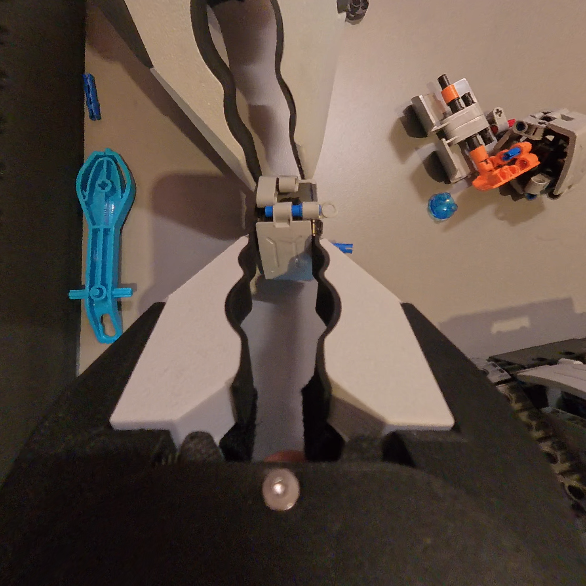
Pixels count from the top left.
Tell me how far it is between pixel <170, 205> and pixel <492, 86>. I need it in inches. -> About 8.5 inches.
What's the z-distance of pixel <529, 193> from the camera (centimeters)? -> About 18.8 centimeters.
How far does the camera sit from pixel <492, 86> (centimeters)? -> About 19.9 centimeters.
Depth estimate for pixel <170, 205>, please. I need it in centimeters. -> About 16.9 centimeters.
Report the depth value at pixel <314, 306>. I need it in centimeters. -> About 18.1 centimeters.
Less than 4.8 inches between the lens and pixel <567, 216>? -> No.
